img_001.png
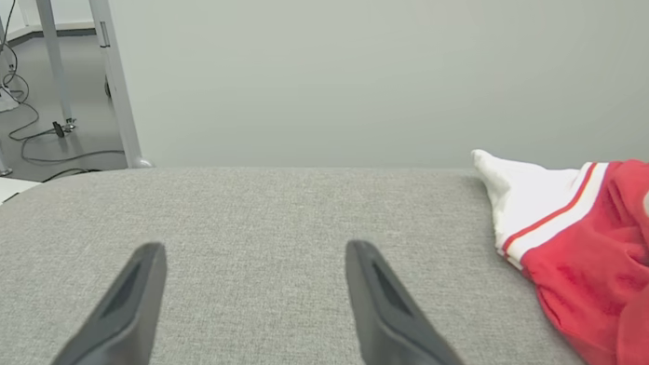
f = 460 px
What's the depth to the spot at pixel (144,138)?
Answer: 0.687 meters
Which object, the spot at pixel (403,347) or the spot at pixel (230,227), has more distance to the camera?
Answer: The spot at pixel (230,227)
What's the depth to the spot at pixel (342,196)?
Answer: 0.374 meters
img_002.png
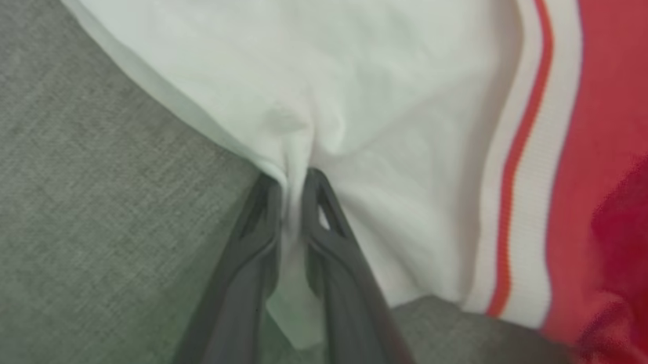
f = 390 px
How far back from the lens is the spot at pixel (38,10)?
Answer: 0.072 meters
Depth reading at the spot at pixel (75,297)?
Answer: 0.076 meters
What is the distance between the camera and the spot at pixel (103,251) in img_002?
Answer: 0.076 meters
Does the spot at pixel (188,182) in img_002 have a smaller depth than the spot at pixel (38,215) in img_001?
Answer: Yes
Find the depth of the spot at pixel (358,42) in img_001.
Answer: 0.600 meters
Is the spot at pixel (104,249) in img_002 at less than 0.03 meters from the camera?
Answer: No
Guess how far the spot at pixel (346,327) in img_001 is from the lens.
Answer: 0.245 meters
